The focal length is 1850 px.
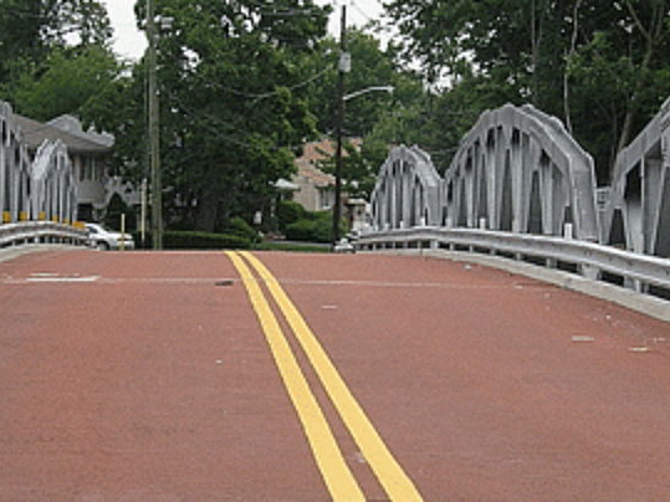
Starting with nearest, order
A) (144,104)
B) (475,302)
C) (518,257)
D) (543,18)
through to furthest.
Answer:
(475,302)
(518,257)
(543,18)
(144,104)

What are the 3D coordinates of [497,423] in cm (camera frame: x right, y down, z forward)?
(90, 95, 1022)

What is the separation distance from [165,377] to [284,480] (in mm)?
3944

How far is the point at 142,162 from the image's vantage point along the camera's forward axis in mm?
75280

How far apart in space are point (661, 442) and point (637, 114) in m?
44.9

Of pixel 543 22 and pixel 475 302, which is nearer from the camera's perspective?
pixel 475 302

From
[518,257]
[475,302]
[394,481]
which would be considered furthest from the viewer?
[518,257]

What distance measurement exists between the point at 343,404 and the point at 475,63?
5095 centimetres

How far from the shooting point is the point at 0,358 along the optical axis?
13.1 meters

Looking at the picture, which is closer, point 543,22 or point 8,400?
point 8,400

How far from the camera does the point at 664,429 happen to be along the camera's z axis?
10.1 m

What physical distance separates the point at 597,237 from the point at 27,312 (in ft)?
23.1

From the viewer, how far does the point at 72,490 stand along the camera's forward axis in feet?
26.1

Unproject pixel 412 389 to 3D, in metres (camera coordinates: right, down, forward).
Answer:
(0.49, 0.87, 11.65)

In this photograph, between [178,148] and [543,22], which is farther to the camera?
[178,148]

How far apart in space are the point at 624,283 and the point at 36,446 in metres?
11.3

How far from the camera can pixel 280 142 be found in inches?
2889

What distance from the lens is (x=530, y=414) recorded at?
34.8 ft

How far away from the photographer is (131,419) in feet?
33.3

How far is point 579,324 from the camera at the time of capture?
16336mm

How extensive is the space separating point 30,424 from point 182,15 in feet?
207

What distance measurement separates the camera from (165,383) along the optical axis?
11.8 m

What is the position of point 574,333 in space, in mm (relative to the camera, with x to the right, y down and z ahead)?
(2018, 695, 15516)
